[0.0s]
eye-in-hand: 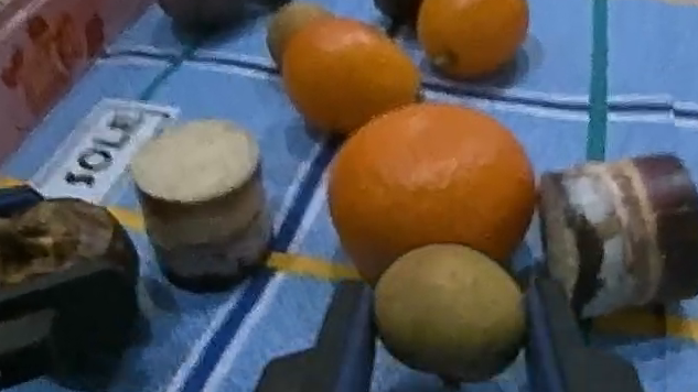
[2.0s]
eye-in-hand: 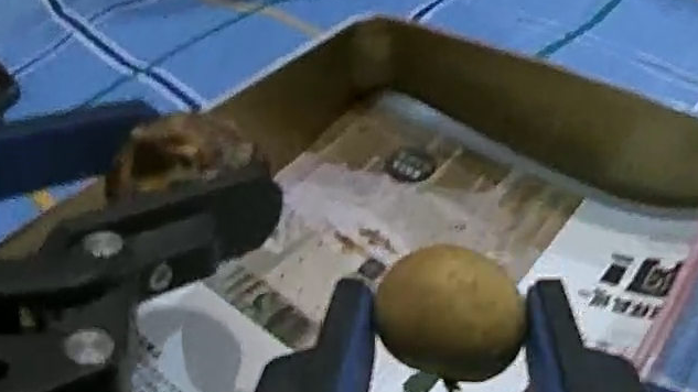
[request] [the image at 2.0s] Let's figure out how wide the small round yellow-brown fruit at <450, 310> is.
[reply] Width-wise, the small round yellow-brown fruit at <450, 310> comes in at 1.1 inches.
